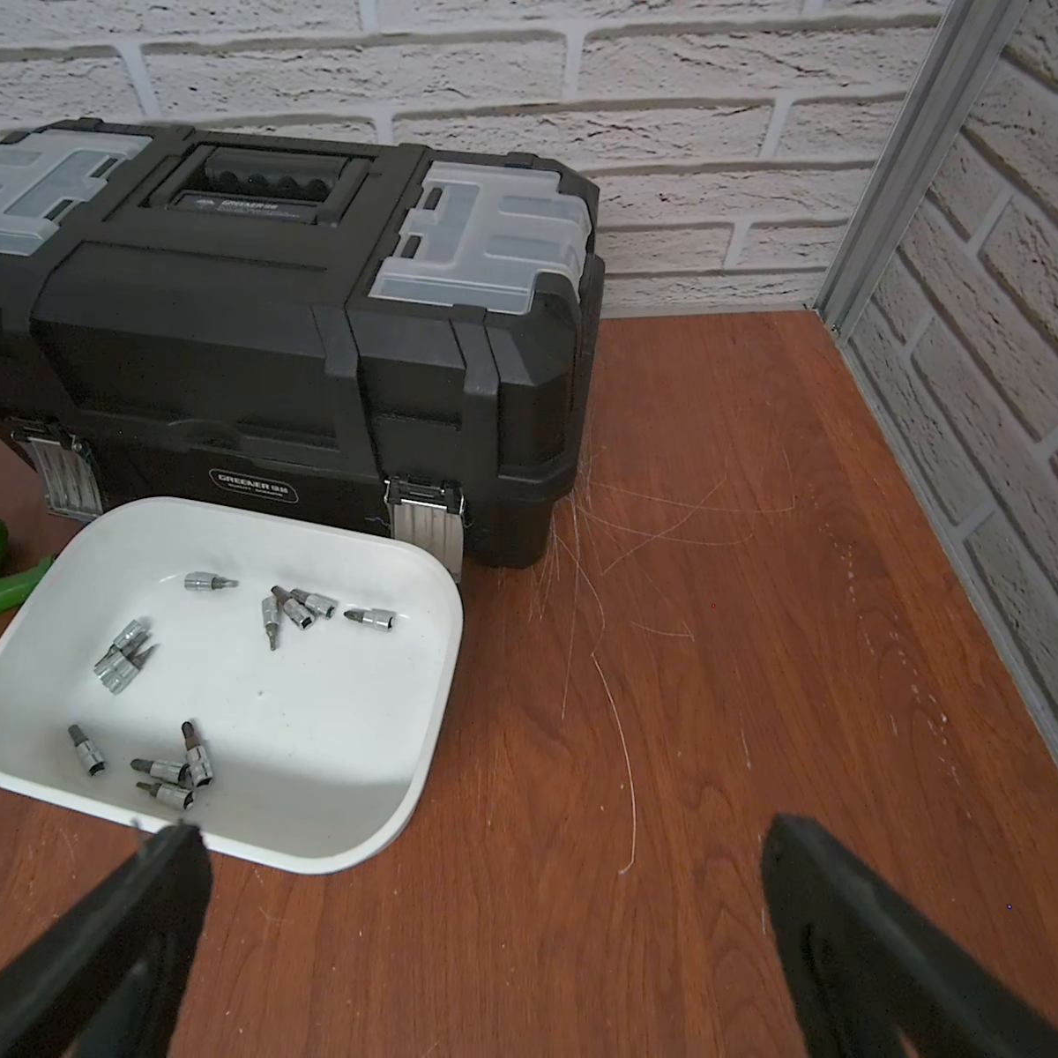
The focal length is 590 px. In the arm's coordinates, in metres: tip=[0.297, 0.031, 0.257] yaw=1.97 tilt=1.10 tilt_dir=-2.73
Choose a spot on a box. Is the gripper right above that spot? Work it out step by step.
Box: at (332, 715)
Going straight down, the gripper lands at: (500, 949)
Error right in the image ≈ -0.101 m
Error up in the image ≈ 0.109 m
Image right, in the arm's axes = (cos(yaw), sin(yaw)) = (cos(1.97), sin(1.97)) = (-0.389, 0.921)
Image up, in the arm's axes = (-sin(yaw), cos(yaw)) = (-0.921, -0.389)
Move = error right · image right + error up · image up = -0.101 · (-0.389, 0.921) + 0.109 · (-0.921, -0.389) = (-0.061, -0.135) m
Goal = tip + move = (0.297, 0.031) + (-0.061, -0.135) = (0.236, -0.104) m
Length of the move = √((-0.061)² + (-0.135)²) = 0.148 m
Lined up (within 0.02 m)? 0.148 ≥ 0.02, so no
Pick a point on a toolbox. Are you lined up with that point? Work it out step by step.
Toolbox: at (221, 367)
Going straight down, the gripper lands at: (500, 949)
Error right in the image ≈ -0.144 m
Error up in the image ≈ 0.228 m
Image right, in the arm's axes = (cos(yaw), sin(yaw)) = (cos(1.97), sin(1.97)) = (-0.389, 0.921)
Image up, in the arm's axes = (-sin(yaw), cos(yaw)) = (-0.921, -0.389)
Move = error right · image right + error up · image up = -0.144 · (-0.389, 0.921) + 0.228 · (-0.921, -0.389) = (-0.154, -0.221) m
Goal = tip + move = (0.297, 0.031) + (-0.154, -0.221) = (0.143, -0.190) m
Length of the move = √((-0.154)² + (-0.221)²) = 0.269 m
Lined up (within 0.02 m)? 0.269 ≥ 0.02, so no
